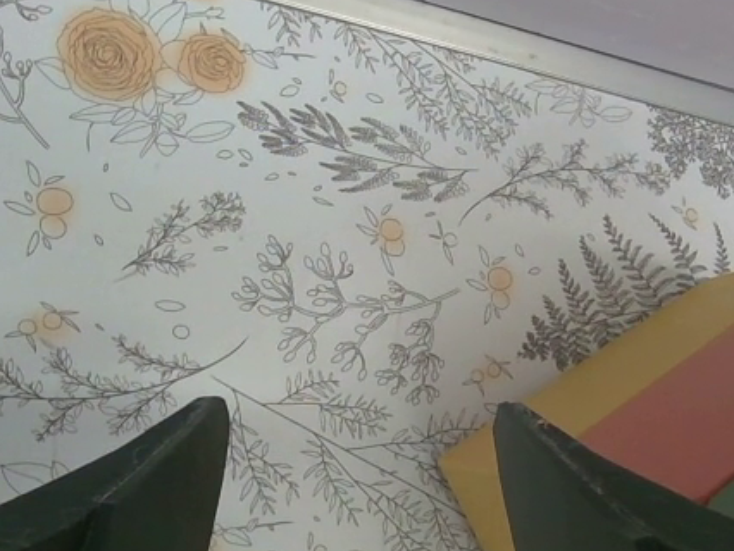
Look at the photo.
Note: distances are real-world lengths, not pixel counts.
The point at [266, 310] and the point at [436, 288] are 79 millimeters apart.
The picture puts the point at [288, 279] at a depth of 288 millimeters.
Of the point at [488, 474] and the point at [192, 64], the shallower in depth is the point at [488, 474].
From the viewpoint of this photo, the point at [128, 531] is 89 millimeters away.
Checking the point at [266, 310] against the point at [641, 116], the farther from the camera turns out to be the point at [641, 116].
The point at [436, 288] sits 309 millimeters from the camera.
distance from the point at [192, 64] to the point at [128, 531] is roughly 241 millimeters
